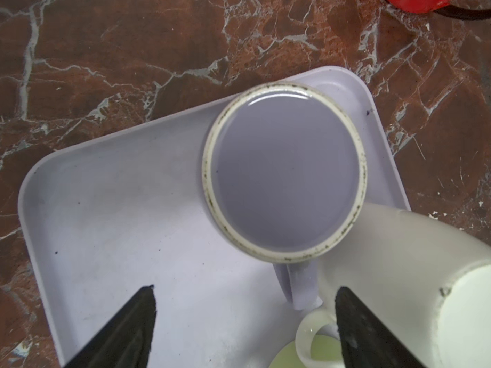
<question>Which way must you shift to be aligned with the dark handle at (459, 12): left or right?
Options: right | left</question>
<answer>right</answer>
<question>If the gripper moves 70 mm in the direction it points, is it still short of the dark handle at (459, 12), or not?
Options: No | Yes</question>
<answer>Yes</answer>
<question>Is the robot's tool lined up with the mug at (285, 168), allowing 32 mm of error?
Options: No | Yes</question>
<answer>No</answer>
<question>Work out how far the gripper fingertips are from the tray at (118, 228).
Options: 124 mm | 237 mm | 65 mm | 450 mm</question>
<answer>124 mm</answer>
